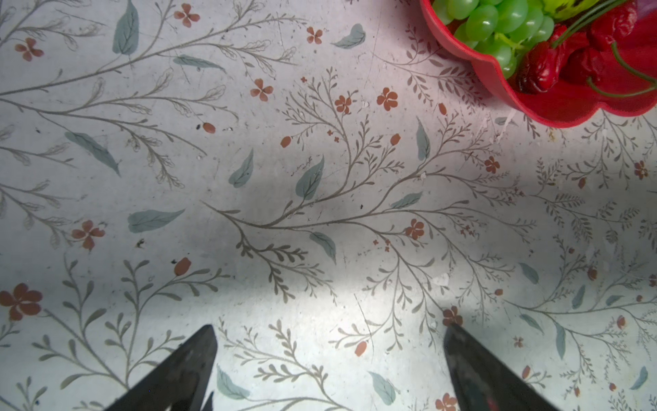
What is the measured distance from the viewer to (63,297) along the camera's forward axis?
0.132 metres

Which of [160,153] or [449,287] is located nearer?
[160,153]

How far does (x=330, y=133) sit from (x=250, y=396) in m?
0.176

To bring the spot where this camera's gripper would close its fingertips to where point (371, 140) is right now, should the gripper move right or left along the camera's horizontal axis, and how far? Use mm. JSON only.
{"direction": "right", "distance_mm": 33}

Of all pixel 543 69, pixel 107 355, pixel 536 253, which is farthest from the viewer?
pixel 536 253

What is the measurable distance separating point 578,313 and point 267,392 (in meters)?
0.278

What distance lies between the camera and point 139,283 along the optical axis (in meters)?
0.140

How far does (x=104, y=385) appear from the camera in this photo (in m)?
0.136

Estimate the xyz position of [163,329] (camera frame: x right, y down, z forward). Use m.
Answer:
(-0.102, 0.071, 0.143)

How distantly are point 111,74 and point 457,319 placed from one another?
0.288 metres

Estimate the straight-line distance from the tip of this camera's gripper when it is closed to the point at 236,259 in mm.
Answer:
85

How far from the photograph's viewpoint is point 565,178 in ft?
0.697

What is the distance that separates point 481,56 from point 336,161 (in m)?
0.104

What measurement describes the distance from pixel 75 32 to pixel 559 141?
37.2cm

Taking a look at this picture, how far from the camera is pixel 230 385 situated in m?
0.150

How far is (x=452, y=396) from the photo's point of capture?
0.183 metres

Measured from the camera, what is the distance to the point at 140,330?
14.0 cm

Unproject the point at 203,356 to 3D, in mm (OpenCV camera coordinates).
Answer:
(-47, 53, 86)

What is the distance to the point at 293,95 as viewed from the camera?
6.39 inches

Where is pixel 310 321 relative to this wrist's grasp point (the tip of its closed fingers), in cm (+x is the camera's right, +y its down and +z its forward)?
(-1.2, 2.4, 6.7)

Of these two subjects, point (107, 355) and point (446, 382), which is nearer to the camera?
point (107, 355)

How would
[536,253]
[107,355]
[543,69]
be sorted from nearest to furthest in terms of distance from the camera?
[107,355] < [543,69] < [536,253]

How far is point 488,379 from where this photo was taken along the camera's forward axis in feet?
0.227

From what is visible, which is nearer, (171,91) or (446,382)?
(171,91)

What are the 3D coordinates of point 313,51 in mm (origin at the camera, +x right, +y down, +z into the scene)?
(-11, -103, 166)

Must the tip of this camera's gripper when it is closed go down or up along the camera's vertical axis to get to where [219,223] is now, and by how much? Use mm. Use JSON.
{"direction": "up", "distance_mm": 40}

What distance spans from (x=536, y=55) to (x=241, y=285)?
0.846 ft
